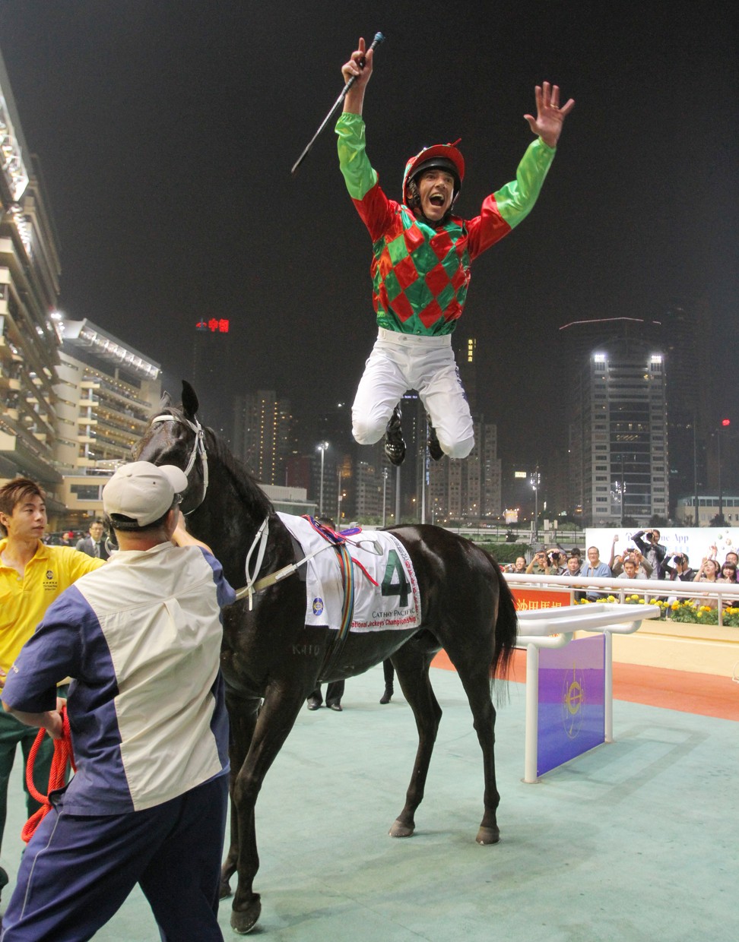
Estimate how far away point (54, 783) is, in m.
1.549
